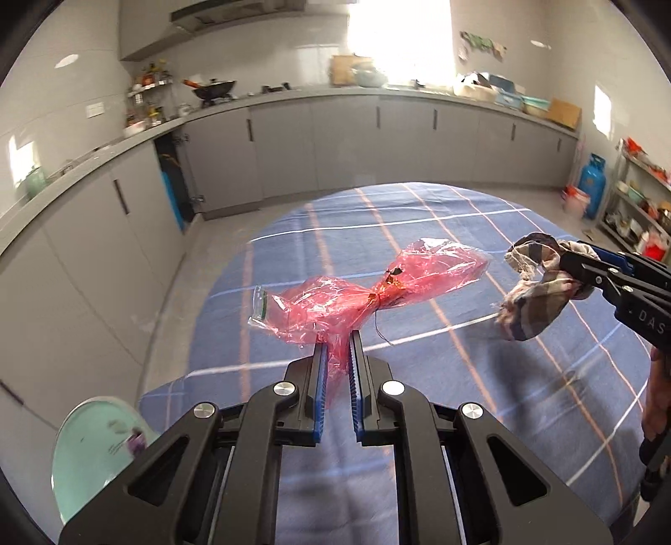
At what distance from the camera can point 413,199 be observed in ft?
1.338

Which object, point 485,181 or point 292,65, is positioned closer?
point 292,65

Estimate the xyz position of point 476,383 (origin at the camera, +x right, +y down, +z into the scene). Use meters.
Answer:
(0.115, 0.088, 0.176)

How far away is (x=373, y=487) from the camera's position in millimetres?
120

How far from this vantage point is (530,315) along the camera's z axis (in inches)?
6.32

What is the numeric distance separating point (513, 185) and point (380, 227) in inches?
96.88

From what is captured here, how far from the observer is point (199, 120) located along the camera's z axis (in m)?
1.231

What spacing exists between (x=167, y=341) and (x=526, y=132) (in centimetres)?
300.6

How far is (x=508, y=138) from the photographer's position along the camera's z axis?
1.635 meters

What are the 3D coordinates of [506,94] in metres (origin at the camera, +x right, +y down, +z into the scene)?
(1.571, -1.668, 1.542)

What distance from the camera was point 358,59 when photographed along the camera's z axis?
149.9 centimetres

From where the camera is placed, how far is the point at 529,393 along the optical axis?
15.8cm

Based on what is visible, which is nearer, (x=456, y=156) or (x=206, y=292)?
(x=206, y=292)

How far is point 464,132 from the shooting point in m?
1.582

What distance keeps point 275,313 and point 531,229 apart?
432mm

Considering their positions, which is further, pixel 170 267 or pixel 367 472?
pixel 170 267

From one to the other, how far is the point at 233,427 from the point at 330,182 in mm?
1800
